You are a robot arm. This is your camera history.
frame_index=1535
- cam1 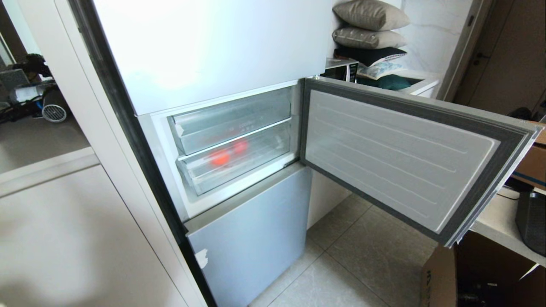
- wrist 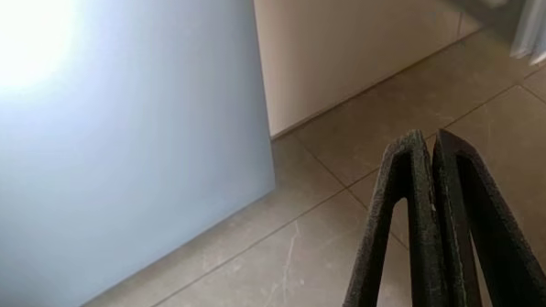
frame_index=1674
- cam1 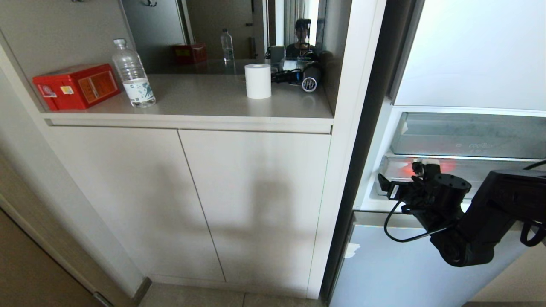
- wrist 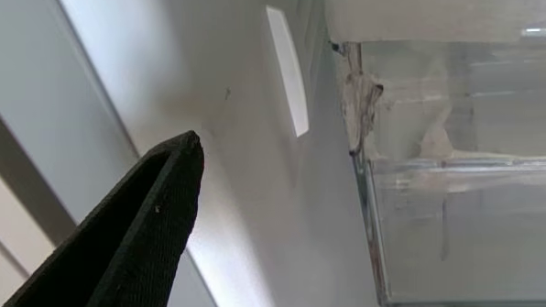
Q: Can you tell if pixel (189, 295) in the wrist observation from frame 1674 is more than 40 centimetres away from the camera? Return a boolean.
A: false
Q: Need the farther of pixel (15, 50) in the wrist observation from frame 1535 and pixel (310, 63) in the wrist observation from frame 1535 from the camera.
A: pixel (310, 63) in the wrist observation from frame 1535
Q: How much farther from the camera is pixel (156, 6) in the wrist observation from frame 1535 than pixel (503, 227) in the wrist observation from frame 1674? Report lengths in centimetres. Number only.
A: 69
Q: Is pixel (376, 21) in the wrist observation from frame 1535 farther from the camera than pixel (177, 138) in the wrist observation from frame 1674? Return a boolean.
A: true
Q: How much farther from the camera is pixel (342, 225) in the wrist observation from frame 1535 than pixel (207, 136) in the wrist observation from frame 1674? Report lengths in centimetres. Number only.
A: 117
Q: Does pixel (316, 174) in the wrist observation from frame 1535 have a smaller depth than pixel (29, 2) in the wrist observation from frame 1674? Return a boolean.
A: false
